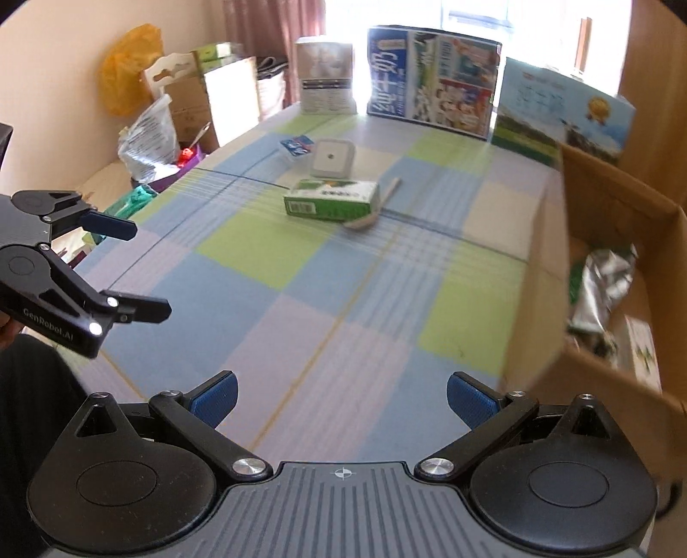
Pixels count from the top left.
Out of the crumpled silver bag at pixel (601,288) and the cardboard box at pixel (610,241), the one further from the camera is the cardboard box.
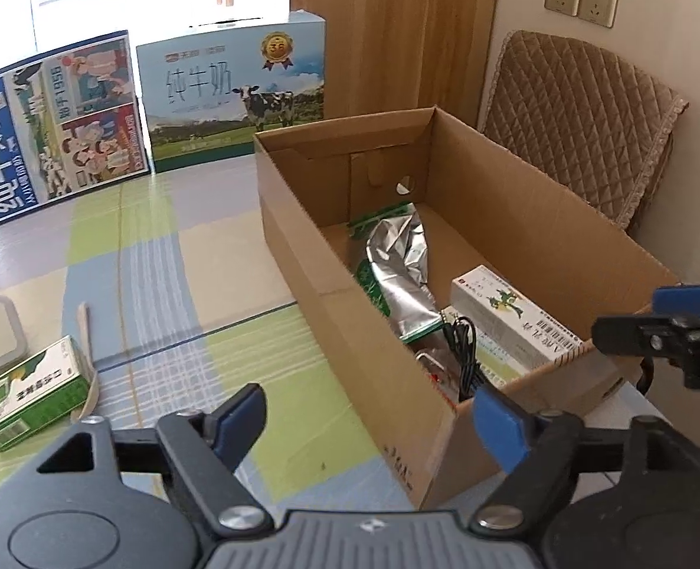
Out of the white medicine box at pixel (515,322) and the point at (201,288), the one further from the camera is the point at (201,288).
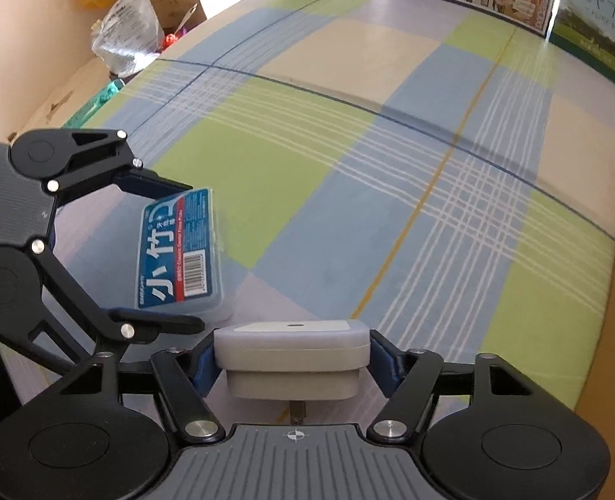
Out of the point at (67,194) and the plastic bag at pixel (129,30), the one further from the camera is the plastic bag at pixel (129,30).
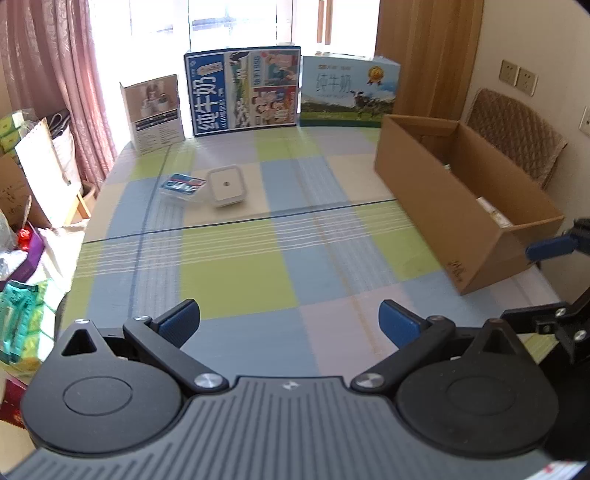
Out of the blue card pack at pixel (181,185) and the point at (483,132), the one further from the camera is the point at (483,132).
